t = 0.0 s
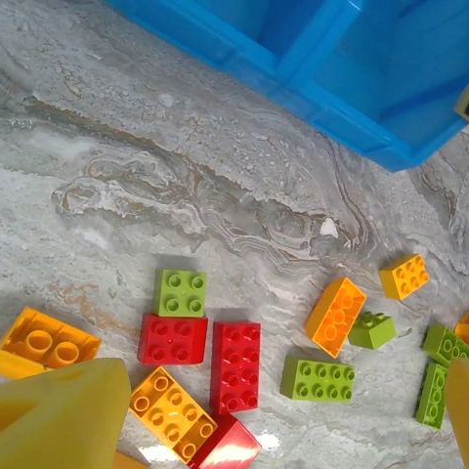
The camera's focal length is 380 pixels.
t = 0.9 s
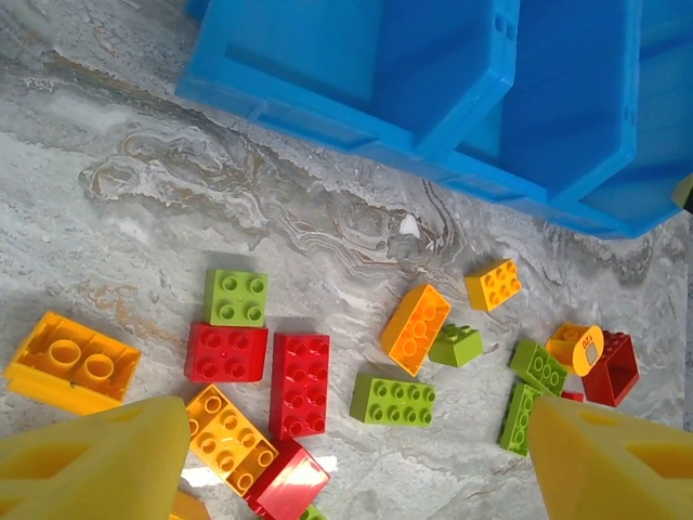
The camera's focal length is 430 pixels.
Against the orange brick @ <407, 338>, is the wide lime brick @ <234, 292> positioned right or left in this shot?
Left

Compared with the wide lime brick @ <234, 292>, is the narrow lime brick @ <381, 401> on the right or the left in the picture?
Right

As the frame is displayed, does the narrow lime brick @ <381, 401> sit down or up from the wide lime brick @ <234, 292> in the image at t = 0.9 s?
Down

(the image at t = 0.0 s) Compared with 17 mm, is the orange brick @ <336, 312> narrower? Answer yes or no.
No

